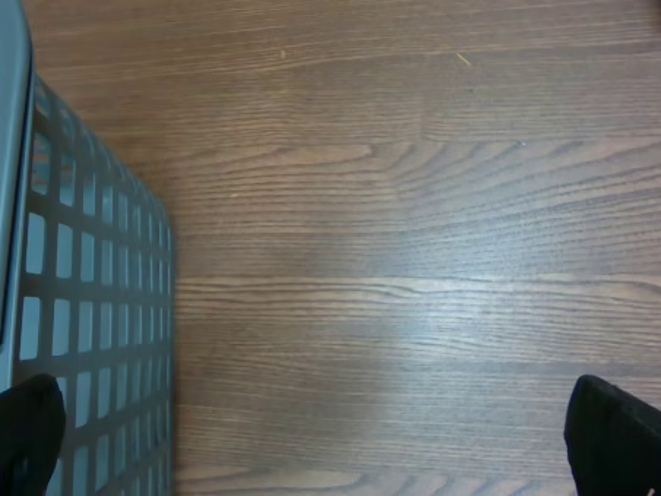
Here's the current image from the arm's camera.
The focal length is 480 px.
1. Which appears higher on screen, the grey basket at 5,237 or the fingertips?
the grey basket at 5,237
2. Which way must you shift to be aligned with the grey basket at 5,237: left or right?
left
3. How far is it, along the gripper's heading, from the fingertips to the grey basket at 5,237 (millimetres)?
69 millimetres
